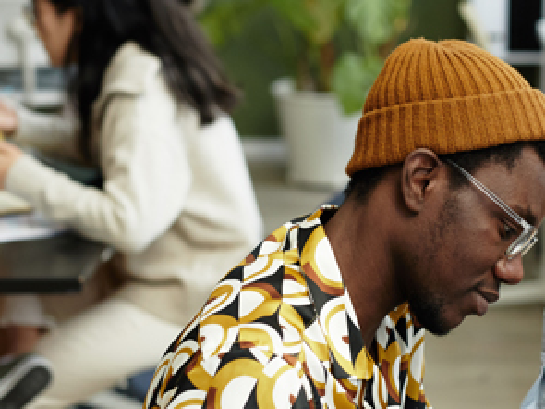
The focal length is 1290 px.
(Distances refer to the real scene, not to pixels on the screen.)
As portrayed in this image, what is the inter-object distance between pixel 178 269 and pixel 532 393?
3.82ft

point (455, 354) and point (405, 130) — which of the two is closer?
point (405, 130)

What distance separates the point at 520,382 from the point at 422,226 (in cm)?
232

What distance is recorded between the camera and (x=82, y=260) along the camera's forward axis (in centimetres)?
224

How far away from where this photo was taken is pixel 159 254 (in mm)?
2531

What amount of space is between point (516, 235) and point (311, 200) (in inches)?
150

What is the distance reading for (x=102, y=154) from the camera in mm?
2486

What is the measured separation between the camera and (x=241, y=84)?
221 inches

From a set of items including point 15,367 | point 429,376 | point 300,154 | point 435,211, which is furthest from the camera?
point 300,154

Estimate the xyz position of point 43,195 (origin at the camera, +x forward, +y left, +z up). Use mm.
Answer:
(2356, 412, 17)

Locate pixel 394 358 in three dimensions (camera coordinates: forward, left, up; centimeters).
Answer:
(132, -13, -16)

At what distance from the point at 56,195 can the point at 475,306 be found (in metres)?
1.27

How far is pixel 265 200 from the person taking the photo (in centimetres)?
506

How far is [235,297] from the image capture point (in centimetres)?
113

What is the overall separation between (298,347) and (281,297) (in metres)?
0.05

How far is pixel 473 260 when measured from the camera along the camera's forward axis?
119cm

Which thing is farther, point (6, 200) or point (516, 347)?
point (516, 347)

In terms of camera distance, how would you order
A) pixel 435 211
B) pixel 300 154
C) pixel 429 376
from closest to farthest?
pixel 435 211, pixel 429 376, pixel 300 154

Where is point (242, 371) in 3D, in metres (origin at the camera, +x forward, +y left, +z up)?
(1.06, 0.02, -0.14)

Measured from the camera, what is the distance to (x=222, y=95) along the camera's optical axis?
8.25ft

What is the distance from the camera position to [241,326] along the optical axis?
43.2 inches

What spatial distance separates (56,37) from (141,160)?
32 centimetres

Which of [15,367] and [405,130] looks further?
[15,367]
